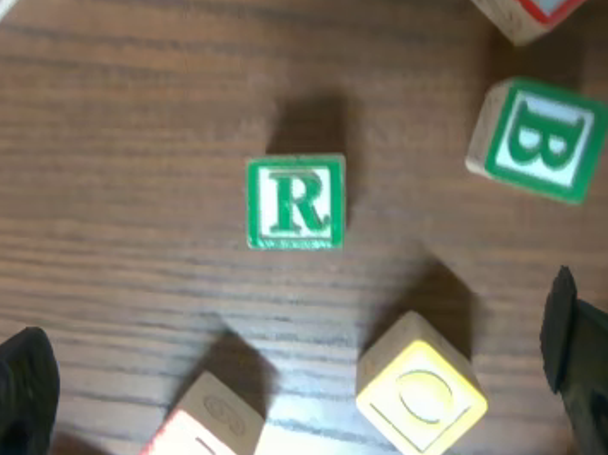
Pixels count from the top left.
- From the camera's view, which side of the yellow-faced cube seen at [420, 395] should I push, left or right, to slide it away from the green block seen at [295, 182]?
- Left
- From the camera's angle, does the yellow-faced cube seen at [420, 395] head right if it's pushed at the green block seen at [295, 182]?
- No
